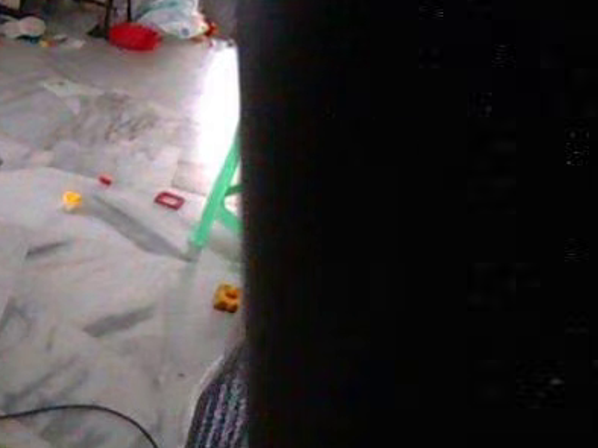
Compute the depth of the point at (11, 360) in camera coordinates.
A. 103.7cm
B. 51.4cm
A
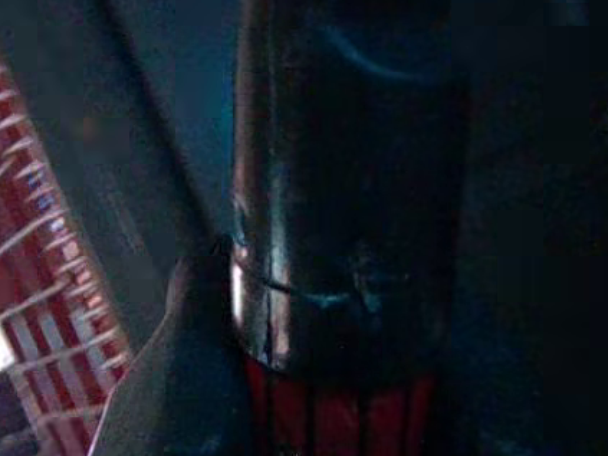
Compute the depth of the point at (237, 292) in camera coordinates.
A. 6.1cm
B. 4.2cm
A
